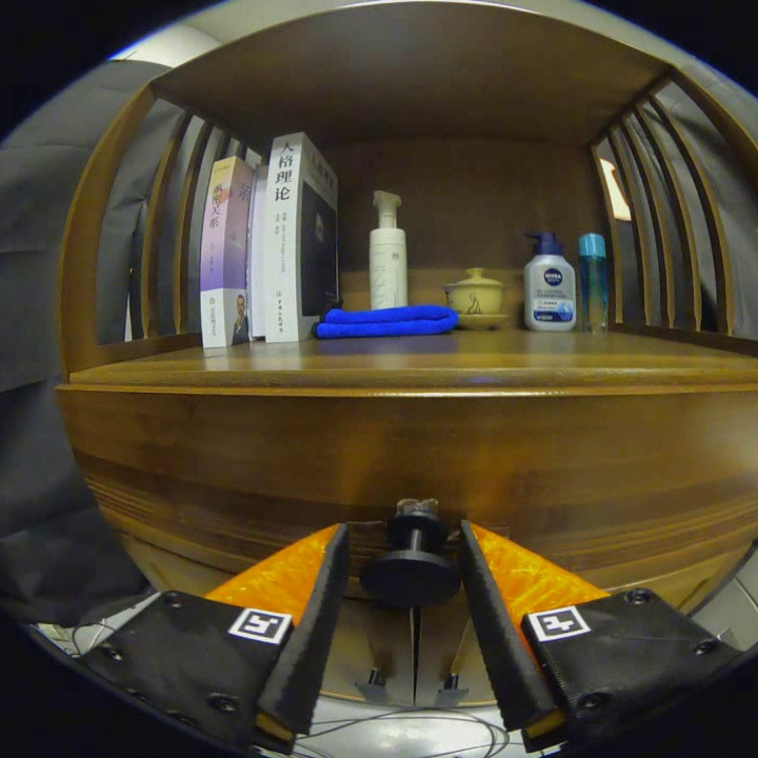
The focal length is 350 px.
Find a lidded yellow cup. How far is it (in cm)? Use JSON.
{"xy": [475, 297], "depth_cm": 37.4}
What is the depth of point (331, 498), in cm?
14.4
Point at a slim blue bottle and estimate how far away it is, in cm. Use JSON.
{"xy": [593, 279], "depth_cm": 35.7}
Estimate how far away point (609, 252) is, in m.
0.412
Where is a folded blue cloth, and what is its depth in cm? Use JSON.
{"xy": [386, 321], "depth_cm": 32.6}
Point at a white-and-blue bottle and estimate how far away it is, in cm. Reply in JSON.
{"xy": [549, 286], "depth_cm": 36.2}
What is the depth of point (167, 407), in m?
0.142
